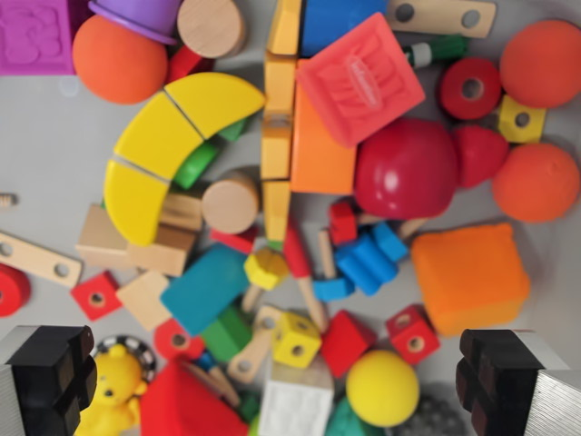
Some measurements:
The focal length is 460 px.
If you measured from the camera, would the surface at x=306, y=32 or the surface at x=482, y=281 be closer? The surface at x=306, y=32.
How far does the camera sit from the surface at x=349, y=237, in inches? 14.6 in.
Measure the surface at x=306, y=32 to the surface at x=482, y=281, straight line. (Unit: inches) 9.1 in.
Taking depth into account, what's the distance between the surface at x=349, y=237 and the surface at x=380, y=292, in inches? 3.1 in.
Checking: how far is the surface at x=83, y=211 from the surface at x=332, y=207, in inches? 8.5 in.
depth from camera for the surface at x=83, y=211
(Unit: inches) 15.7 in.
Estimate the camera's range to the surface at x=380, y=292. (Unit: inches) 16.4 in.
